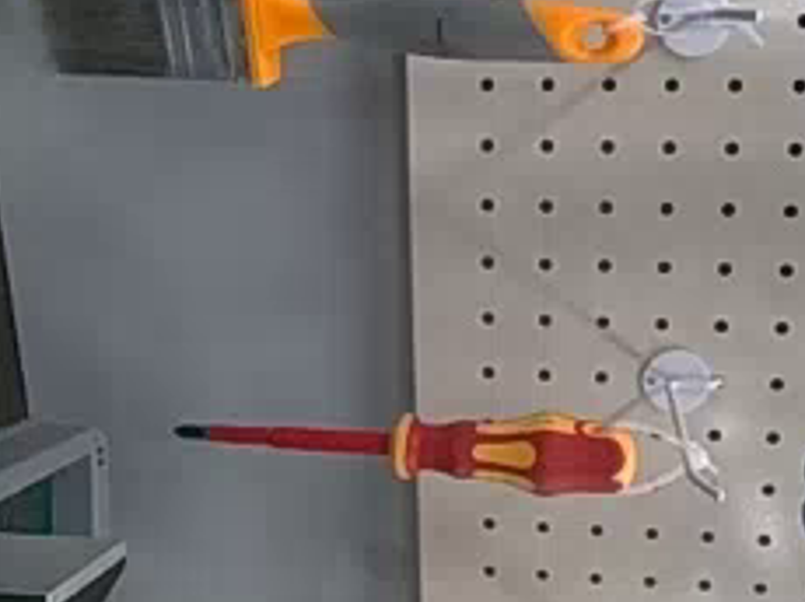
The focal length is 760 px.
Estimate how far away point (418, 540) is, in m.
0.417
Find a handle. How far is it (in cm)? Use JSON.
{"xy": [547, 453], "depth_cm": 30.2}
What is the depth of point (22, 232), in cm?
43.9
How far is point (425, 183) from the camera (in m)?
0.375
